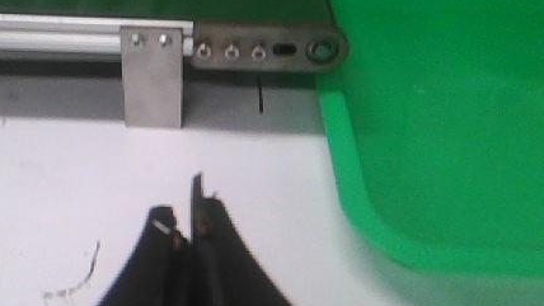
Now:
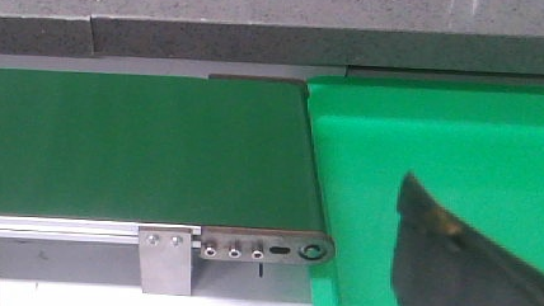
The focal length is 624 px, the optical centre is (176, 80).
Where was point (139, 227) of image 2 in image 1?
[121, 27]
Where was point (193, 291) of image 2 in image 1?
[184, 123]
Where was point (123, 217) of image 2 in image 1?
[103, 13]
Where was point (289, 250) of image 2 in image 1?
[295, 50]
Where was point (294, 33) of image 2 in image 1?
out of view
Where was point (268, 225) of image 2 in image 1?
[272, 22]
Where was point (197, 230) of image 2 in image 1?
[189, 28]
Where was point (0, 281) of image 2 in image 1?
out of view
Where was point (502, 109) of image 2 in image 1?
out of view
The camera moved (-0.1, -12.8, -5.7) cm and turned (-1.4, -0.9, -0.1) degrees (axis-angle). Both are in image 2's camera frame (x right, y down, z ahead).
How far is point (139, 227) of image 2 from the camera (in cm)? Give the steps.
In image 1: (121, 27)
Lens distortion: small
With the camera's turn undone = (121, 27) rotated by (1.4, 0.9, 0.1) degrees = (131, 12)
Parallax in y = 12 - 227 = -215 px
Pixels from centre = 12 - 80 = -68 px
Depth = (focal length * move down - pixels from centre * move ahead) / parallax = (624 * (-12.8) - (-68) * (-5.7)) / (-215) = (-7987.2 - 387.6) / (-215) = -8374.8 / (-215) = 39.0 cm
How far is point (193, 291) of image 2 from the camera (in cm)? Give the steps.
In image 1: (184, 123)
Lens distortion: small
With the camera's turn undone = (184, 123) rotated by (1.4, 0.9, 0.1) degrees = (194, 108)
Parallax in y = 108 - 291 = -183 px
Pixels from centre = 108 - 80 = 28 px
Depth = (focal length * move down - pixels from centre * move ahead) / parallax = (624 * (-12.8) - 28 * (-5.7)) / (-183) = (-7987.2 - (-159.6)) / (-183) = -7827.6 / (-183) = 42.8 cm
